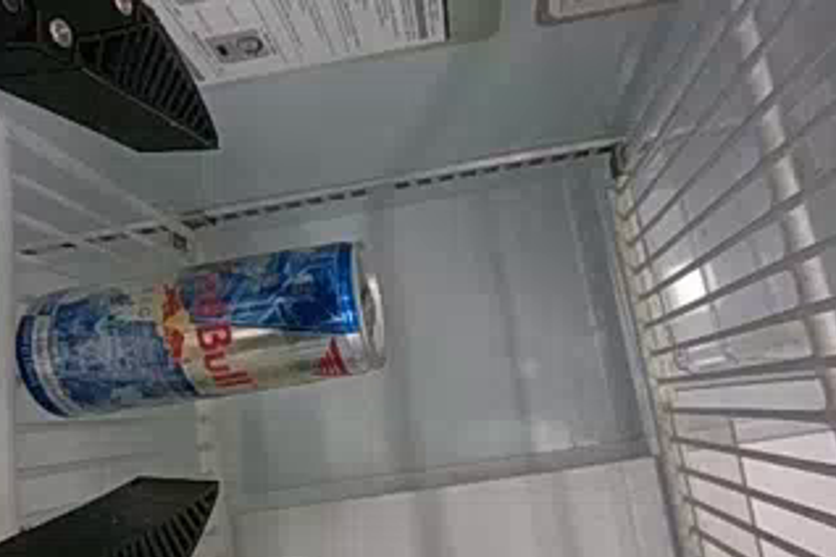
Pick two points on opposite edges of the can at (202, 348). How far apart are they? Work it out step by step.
Actual size ≈ 4.9 cm
Endpoints: (189, 269), (210, 396)
Size in pixels = √((210 − 189)² + (396 − 269)²) = 129 px
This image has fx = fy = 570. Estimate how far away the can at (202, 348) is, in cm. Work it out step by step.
Distance from the camera = focal length × actual size ÷ size in pixels = 570 × 4.9 ÷ 129 = 21.7 cm
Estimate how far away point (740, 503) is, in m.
0.257
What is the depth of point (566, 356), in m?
0.367
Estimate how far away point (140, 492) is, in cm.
15.6
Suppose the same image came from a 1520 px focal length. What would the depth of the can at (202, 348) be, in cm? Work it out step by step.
Distance from the camera = focal length × actual size ÷ size in pixels = 1520 × 4.9 ÷ 129 = 57.7 cm
